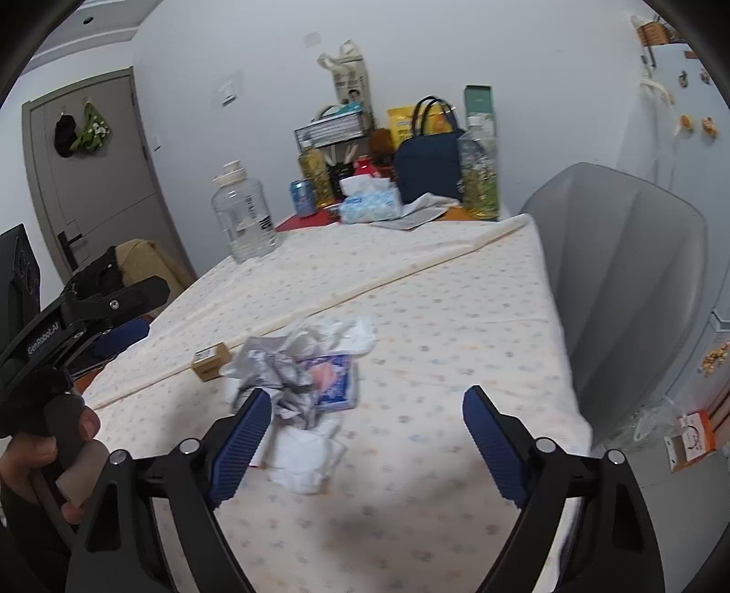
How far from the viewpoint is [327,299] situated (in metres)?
0.375

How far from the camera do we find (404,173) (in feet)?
2.091

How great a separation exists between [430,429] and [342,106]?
986 mm

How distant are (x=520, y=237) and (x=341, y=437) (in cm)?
46.3

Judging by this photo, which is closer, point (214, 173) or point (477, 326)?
point (477, 326)

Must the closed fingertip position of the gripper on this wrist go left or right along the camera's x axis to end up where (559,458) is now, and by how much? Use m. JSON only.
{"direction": "right", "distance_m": 0.056}

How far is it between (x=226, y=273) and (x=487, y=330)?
53.2cm

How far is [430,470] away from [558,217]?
1.883 feet

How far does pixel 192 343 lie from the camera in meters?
0.369

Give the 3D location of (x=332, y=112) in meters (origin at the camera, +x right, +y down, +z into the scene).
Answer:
(-0.117, -0.704, 0.799)

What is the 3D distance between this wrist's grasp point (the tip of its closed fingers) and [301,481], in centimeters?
10.9

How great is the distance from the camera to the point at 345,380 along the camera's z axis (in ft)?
0.806

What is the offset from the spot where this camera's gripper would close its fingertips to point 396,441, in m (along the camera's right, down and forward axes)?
(0.024, 0.067, 0.079)

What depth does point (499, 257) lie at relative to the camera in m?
0.409

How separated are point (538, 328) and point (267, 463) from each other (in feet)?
0.996

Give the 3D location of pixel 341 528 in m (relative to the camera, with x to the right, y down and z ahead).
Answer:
(-0.017, 0.153, 0.154)

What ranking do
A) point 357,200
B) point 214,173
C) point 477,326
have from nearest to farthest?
point 477,326
point 357,200
point 214,173

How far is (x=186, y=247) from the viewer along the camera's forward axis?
1.590 m

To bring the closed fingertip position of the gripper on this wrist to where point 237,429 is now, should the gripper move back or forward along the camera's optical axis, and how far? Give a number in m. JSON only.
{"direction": "back", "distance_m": 0.050}

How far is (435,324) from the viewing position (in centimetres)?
31.3

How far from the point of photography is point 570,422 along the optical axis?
0.178m

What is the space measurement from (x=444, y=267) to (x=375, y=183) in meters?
0.312

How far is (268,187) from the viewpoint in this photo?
1144 mm

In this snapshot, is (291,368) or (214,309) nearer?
(291,368)

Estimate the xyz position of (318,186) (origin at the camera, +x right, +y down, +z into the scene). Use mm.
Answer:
(-148, -398, 814)

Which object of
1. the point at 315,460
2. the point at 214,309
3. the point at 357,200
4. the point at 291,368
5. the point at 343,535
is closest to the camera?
the point at 343,535
